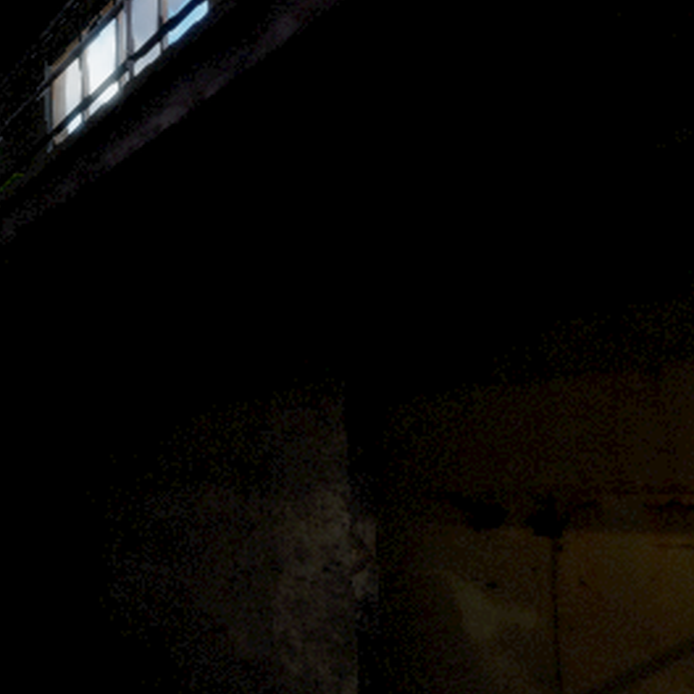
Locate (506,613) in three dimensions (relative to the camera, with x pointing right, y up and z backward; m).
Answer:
(0.98, -1.74, -5.60)

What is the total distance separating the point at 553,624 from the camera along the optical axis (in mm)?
5361

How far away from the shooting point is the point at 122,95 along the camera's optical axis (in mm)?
3788

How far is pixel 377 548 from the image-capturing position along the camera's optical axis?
635 centimetres

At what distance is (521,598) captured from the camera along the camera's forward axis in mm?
5532

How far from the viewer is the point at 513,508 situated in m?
5.62

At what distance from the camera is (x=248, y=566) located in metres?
7.09

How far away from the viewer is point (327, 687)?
6.30 m

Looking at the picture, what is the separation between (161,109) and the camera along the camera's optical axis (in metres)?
3.74

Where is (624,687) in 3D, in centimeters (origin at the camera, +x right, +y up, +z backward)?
(151, -195, -502)

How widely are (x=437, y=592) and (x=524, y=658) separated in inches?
29.5

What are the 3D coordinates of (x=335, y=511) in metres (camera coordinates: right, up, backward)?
(-0.12, -1.25, -6.34)

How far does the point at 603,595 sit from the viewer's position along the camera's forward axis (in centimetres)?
515
